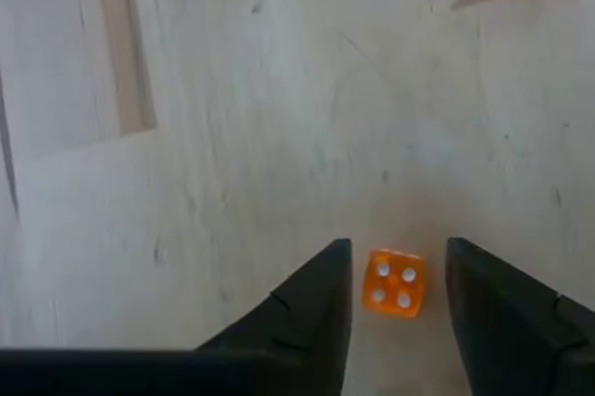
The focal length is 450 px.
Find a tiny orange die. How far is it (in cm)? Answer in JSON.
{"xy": [395, 285], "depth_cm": 11.1}
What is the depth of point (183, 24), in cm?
12.7
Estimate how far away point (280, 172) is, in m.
0.12
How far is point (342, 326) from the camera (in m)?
0.08
